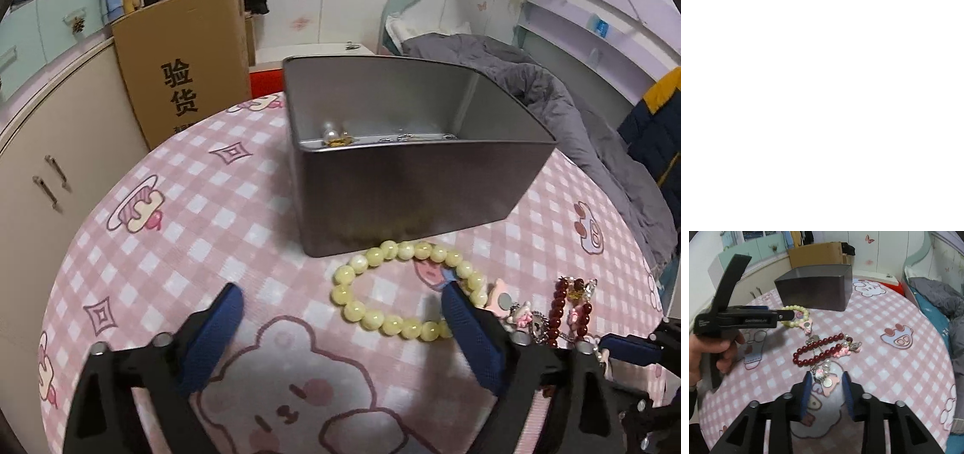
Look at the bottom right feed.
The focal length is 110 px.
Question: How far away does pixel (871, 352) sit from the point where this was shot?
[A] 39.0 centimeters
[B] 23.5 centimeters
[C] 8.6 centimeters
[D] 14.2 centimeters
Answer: D

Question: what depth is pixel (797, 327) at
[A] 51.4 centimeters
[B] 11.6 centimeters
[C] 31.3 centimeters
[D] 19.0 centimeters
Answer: D

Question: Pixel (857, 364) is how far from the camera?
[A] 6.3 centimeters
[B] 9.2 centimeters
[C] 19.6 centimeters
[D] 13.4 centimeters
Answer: D

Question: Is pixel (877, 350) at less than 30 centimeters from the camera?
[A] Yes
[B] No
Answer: A

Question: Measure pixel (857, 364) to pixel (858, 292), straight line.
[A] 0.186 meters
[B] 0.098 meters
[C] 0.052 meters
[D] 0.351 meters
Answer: A

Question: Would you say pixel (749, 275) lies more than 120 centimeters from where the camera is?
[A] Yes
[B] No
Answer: B

